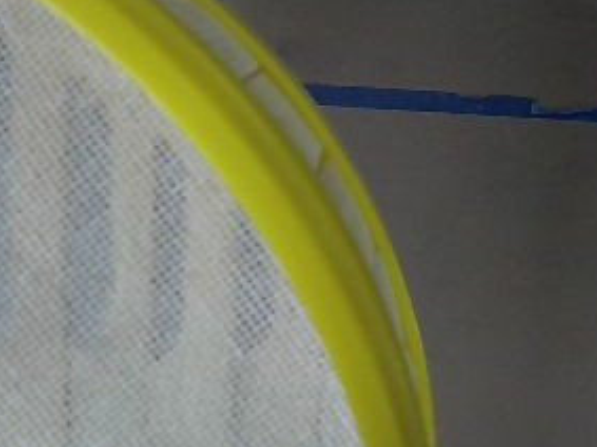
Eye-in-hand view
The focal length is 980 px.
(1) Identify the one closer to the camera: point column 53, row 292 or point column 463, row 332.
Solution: point column 53, row 292
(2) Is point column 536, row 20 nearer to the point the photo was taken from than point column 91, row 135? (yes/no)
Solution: no
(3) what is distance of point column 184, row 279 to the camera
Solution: 6.3 inches
